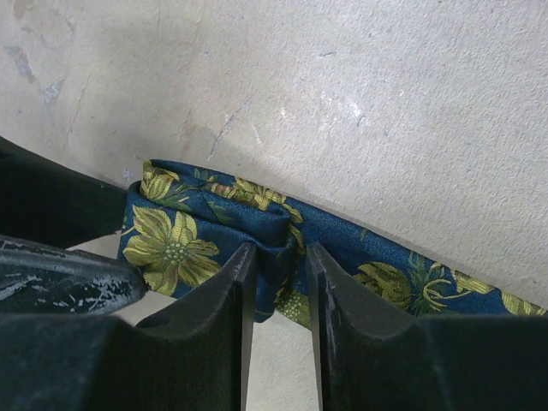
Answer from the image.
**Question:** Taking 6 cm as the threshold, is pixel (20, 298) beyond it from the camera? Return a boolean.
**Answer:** True

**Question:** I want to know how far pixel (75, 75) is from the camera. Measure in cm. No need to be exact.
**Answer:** ~23 cm.

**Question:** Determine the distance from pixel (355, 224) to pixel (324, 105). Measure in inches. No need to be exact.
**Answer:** ~2 in.

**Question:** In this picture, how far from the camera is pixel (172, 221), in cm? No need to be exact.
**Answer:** ~15 cm.

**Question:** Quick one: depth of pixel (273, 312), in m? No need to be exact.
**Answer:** ~0.16 m.

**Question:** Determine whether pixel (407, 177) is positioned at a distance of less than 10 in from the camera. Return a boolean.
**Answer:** True

